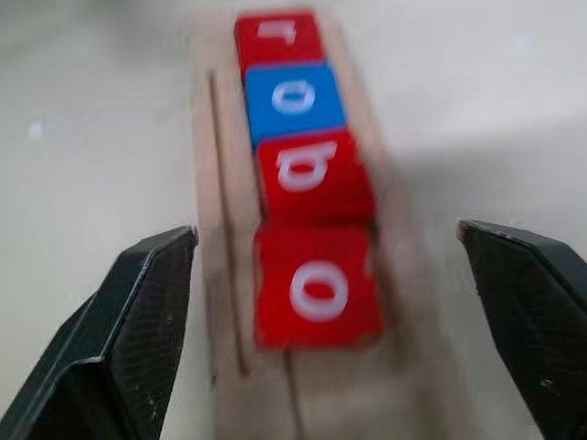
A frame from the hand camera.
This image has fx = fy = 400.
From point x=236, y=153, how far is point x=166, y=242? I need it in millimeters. around 56 millimeters
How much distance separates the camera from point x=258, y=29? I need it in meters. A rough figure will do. around 0.15 meters
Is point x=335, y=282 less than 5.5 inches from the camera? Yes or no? yes
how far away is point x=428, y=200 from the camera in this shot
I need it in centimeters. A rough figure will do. around 13 centimeters
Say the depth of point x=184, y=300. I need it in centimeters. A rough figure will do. around 9 centimeters
